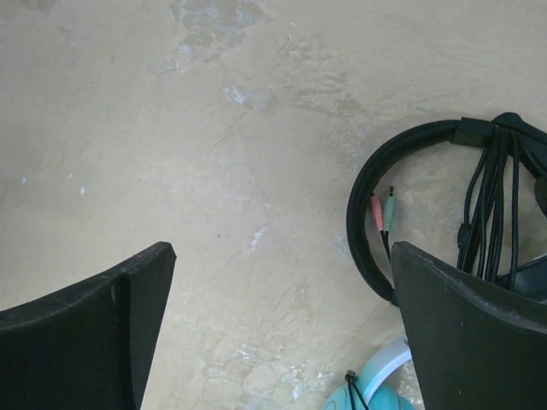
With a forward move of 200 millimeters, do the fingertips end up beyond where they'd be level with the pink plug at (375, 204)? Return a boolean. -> True
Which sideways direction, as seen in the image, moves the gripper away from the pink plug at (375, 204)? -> Left.
